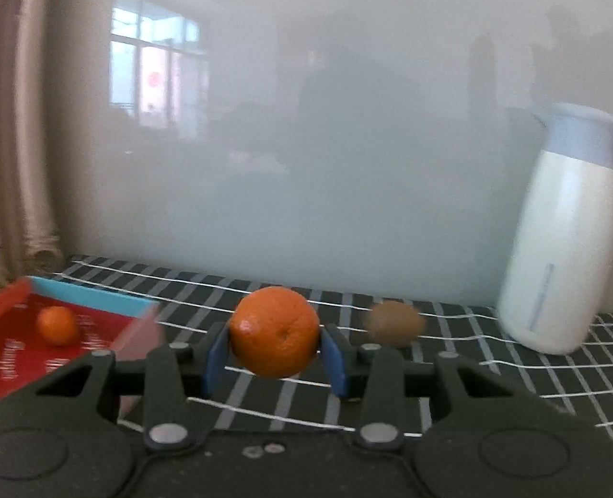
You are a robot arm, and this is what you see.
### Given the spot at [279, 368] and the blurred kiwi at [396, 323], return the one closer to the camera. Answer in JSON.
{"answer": "spot at [279, 368]"}

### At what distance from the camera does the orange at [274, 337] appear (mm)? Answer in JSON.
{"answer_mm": 123}

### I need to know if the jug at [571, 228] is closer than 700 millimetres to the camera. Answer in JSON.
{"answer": true}

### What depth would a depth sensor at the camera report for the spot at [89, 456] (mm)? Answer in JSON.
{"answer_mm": 43}

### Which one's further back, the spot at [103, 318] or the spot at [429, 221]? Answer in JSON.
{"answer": "spot at [429, 221]"}

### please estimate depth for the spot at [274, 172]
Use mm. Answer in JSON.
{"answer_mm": 448}

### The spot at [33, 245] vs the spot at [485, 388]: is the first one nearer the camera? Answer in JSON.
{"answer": false}

